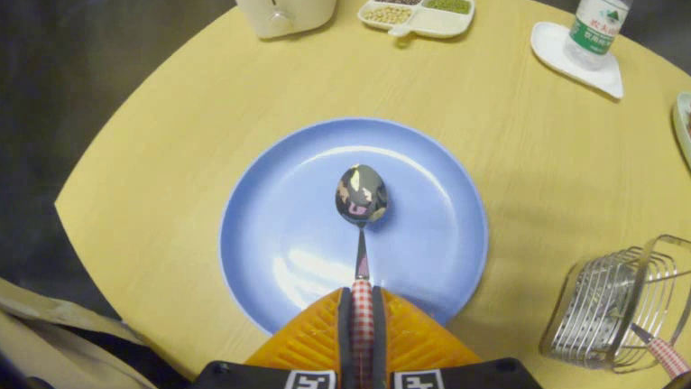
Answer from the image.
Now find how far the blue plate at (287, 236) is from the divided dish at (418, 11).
It comes to 382 mm.

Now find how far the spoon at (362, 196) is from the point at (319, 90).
It comes to 187 mm.

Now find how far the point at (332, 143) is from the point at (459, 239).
It comes to 147 mm.

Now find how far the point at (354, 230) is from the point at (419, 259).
It comes to 59 mm.

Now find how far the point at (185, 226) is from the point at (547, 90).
It comes to 440 mm.

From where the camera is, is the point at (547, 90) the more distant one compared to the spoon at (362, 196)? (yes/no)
Yes

